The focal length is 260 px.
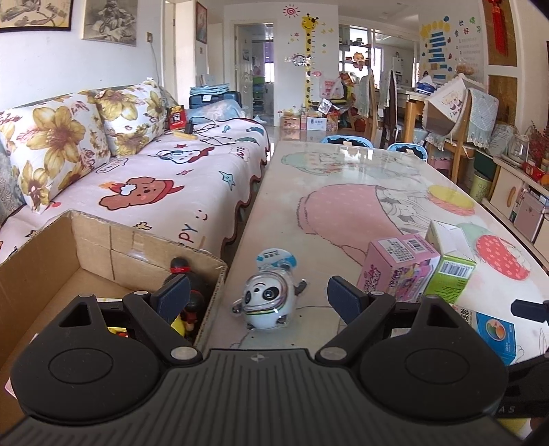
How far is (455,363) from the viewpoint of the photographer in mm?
43

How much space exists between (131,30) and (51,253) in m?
1.69

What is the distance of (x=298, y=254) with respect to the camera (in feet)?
1.02

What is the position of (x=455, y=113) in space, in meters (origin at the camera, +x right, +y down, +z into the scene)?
(1.334, -0.711, 1.258)

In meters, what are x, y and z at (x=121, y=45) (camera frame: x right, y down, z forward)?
(-0.851, -1.054, 1.127)

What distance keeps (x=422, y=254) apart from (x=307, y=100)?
3851 millimetres

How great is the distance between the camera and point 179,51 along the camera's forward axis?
2.21 meters

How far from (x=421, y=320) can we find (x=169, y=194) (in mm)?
694

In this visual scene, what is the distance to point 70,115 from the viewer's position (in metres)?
0.64

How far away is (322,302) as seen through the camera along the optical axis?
239mm

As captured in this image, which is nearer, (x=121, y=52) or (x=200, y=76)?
(x=121, y=52)

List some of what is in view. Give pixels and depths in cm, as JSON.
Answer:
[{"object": "sofa", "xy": [154, 171], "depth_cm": 87.6}, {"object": "cardboard box", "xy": [102, 247], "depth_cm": 24.4}, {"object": "table", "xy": [343, 191], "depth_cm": 48.5}]

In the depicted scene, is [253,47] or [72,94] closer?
[72,94]

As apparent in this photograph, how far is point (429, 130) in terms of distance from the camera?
161.7 cm

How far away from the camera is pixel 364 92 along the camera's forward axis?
84.73 inches

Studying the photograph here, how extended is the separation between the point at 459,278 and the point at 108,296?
1.239 feet

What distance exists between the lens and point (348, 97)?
11.031ft

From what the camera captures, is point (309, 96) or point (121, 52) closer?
point (121, 52)
